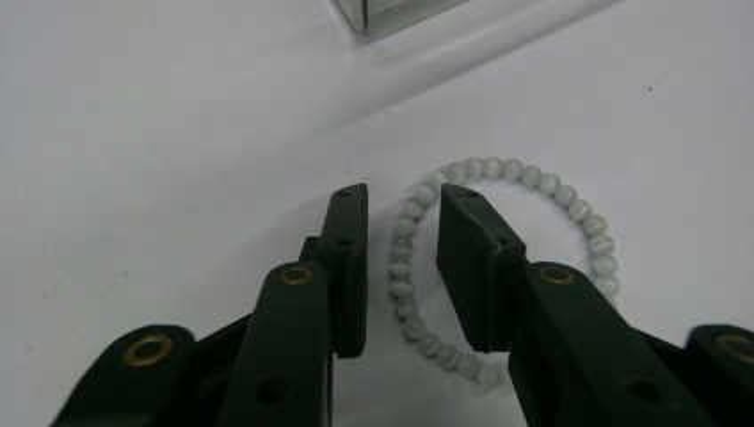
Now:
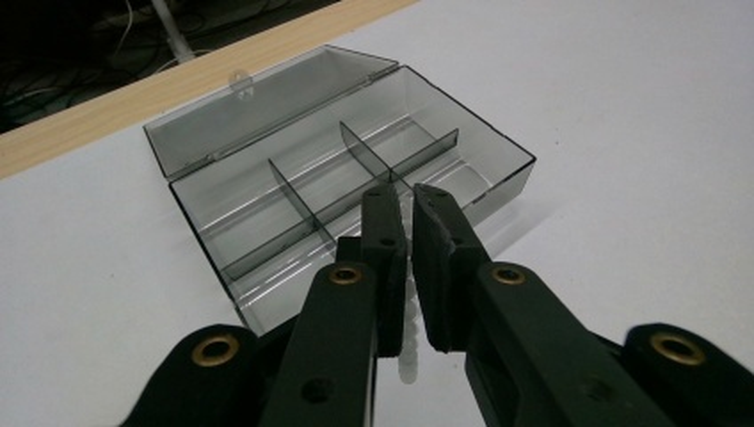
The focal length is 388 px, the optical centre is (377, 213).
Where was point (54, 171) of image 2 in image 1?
out of view
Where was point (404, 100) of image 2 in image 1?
out of view
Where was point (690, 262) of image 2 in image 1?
out of view
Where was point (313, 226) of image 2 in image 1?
out of view
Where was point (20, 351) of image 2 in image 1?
out of view
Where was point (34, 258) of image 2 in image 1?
out of view
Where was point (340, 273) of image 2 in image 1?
on the gripper
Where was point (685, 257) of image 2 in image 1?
out of view
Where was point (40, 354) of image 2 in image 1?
out of view
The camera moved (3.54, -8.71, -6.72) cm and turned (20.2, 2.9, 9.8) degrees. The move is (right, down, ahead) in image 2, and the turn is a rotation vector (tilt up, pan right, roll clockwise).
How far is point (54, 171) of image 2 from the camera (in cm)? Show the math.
Match in image 1: out of view, so can't triangulate
Depth: about 30.0 cm
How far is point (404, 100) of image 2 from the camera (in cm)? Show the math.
Match in image 1: out of view, so can't triangulate
Depth: about 30.4 cm
